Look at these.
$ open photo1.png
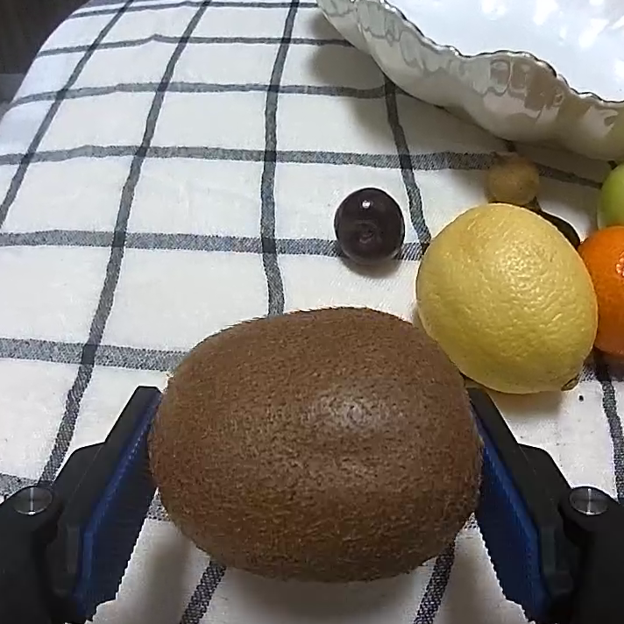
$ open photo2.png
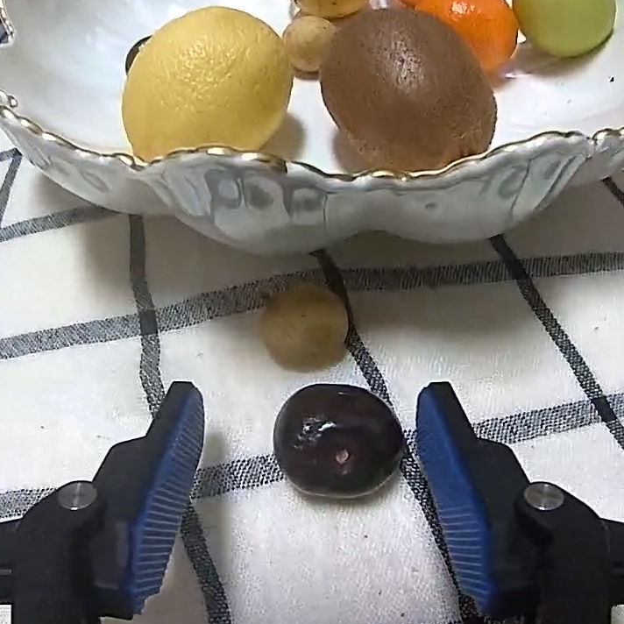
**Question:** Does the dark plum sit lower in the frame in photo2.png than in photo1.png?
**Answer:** Yes

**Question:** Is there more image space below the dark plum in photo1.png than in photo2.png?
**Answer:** Yes

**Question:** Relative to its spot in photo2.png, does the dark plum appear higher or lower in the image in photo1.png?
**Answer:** Higher

